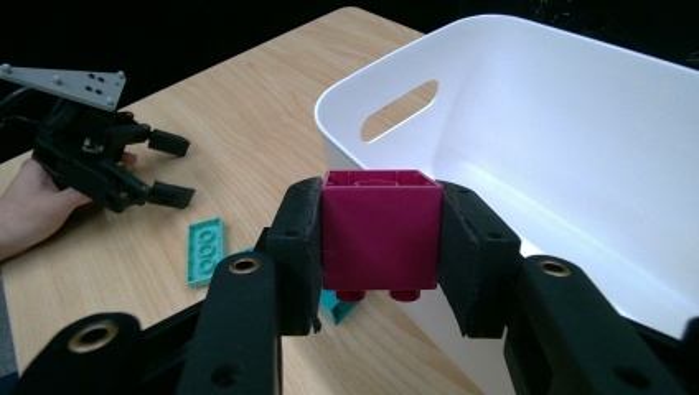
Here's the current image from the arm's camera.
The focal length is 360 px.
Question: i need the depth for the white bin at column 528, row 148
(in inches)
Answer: Roughly 12.1 in.

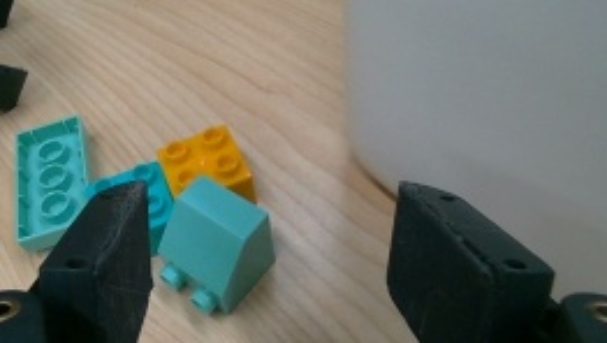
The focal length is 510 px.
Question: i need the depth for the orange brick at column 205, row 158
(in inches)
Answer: Roughly 7.9 in.

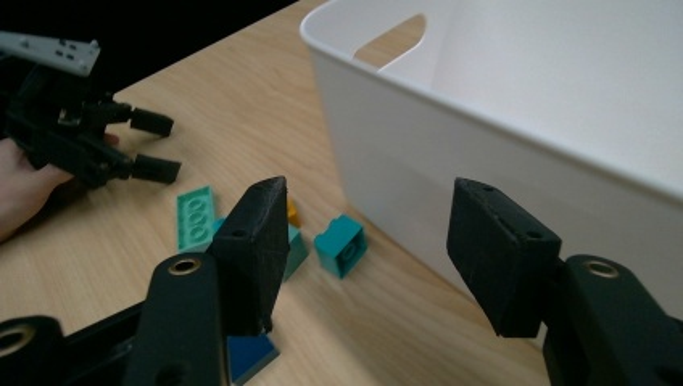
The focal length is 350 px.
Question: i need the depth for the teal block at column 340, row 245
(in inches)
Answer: Roughly 9.2 in.

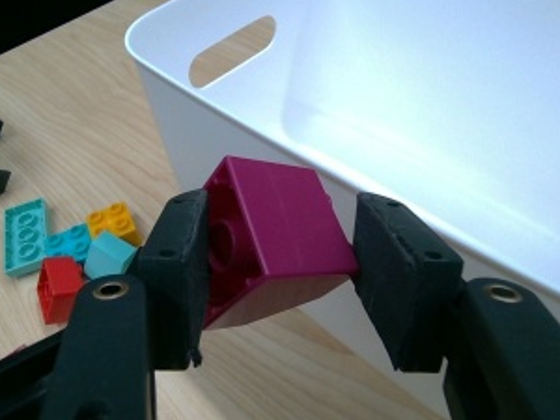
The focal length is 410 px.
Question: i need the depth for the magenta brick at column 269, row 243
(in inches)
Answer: Roughly 3.5 in.

